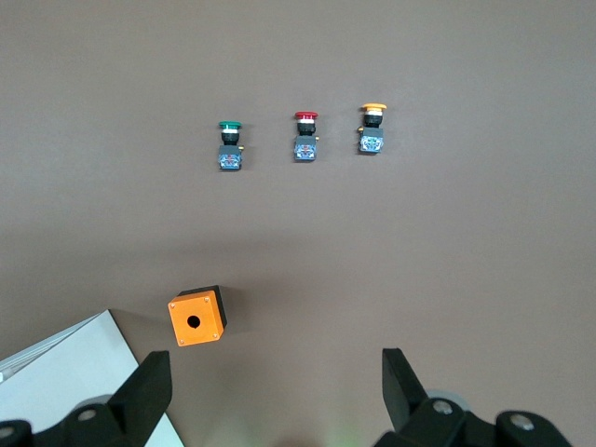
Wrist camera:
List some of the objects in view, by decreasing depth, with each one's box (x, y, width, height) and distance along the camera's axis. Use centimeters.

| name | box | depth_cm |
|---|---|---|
| orange box | [169, 286, 58, 60] | 59.4 |
| white paper | [0, 310, 183, 137] | 56.4 |

